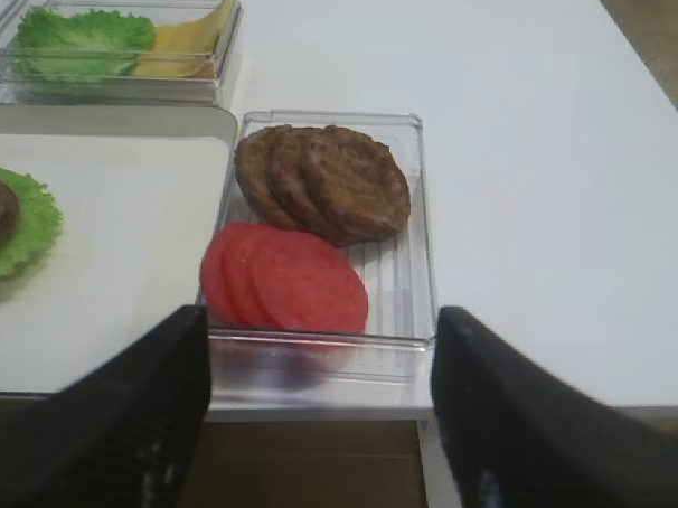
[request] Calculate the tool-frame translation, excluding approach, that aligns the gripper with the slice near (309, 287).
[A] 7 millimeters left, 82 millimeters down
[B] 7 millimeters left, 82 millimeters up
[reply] A
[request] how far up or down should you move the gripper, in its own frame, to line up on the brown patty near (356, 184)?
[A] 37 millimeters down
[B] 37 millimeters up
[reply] A
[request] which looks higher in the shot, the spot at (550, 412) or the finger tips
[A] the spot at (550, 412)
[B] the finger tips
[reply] B
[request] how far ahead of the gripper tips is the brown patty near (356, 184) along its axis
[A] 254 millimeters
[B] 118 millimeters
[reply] A
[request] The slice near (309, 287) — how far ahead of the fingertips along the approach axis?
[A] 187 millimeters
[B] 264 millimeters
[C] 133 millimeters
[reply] A
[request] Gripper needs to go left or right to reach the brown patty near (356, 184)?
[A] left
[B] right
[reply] B
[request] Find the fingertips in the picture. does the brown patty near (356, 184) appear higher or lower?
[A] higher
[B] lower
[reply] A
